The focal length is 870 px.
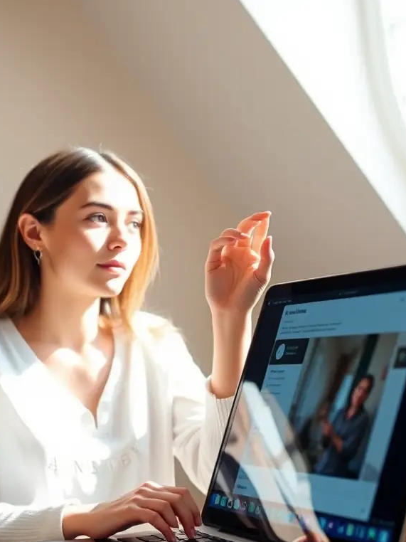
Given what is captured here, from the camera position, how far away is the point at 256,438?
3.23 ft

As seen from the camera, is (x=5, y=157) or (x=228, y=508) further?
(x=5, y=157)

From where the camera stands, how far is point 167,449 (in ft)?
5.81

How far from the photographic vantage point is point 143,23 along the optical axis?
2.20 m

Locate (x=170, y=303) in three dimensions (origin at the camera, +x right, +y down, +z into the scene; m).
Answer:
(-0.09, 0.09, 2.46)

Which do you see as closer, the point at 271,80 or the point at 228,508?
the point at 228,508

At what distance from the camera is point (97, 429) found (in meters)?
1.65

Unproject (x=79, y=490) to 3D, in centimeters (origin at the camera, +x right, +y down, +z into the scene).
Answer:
(-23, 40, 158)

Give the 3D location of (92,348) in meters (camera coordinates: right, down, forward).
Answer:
(-0.23, 0.16, 1.82)

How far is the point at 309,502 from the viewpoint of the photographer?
0.85 m

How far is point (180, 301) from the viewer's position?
2473 millimetres

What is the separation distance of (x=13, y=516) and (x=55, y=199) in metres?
0.74

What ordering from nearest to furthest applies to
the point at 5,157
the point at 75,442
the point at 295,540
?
the point at 295,540
the point at 75,442
the point at 5,157

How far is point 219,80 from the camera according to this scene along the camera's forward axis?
208 centimetres

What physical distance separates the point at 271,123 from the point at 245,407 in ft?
3.64

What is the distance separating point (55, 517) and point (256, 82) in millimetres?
1161

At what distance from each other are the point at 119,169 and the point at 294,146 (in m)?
0.42

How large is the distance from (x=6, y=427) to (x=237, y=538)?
752mm

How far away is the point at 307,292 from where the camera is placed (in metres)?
1.01

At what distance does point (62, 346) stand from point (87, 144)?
803 millimetres

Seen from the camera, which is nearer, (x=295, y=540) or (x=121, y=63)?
(x=295, y=540)

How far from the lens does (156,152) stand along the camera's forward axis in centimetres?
247

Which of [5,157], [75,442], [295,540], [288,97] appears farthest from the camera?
[5,157]
